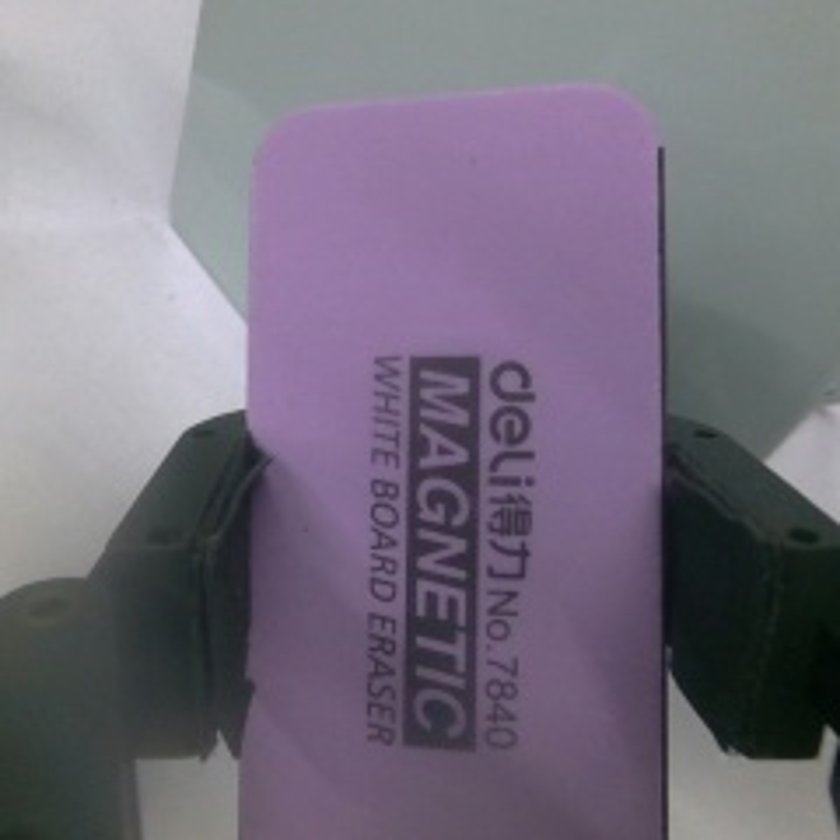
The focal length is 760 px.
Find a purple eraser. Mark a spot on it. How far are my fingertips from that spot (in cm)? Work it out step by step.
Where the fingertips would meet: at (437, 463), depth ≈ 11.2 cm
Purple eraser: at (456, 264), depth ≈ 8.0 cm
Forward = object depth − fingertip depth = 8.0 − 11.2 = -3.2 cm
Right of the fingertips ≈ 0.0 cm
Down from the fingertips ≈ -2.3 cm
Total distance = √(forward² + right² + down²) = √((-3.2)² + 0.0² + (-2.3)²) = 3.9 cm
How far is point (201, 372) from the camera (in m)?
0.244
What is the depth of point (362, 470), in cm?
7.9
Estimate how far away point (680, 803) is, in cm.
16.9
